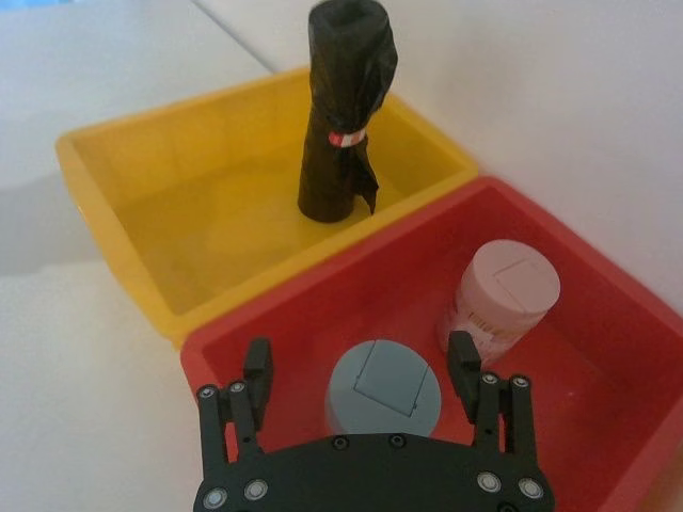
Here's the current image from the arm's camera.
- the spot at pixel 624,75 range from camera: 21.6 centimetres
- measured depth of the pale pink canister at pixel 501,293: 21.9 centimetres
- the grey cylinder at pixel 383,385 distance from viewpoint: 17.9 centimetres
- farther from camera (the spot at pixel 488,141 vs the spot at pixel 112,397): The spot at pixel 488,141
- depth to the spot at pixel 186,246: 31.0 centimetres
